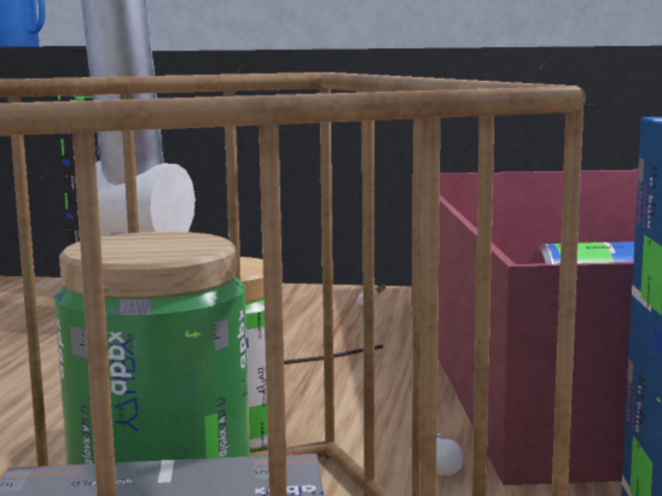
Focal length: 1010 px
Depth to the spot at pixel x=100, y=146, please. In millimeters, please. Number only.
796
Depth to the bulb at x=448, y=456, please. In millimeters, please. Number only.
538
Depth to the spot at pixel x=17, y=46, please. In millimeters, please. Number only.
1564
Depth to the spot at pixel x=152, y=82, please. In millimeters, please. Number only.
497
Depth to the spot at pixel x=245, y=56, please. In millimeters, please. Number only.
1321
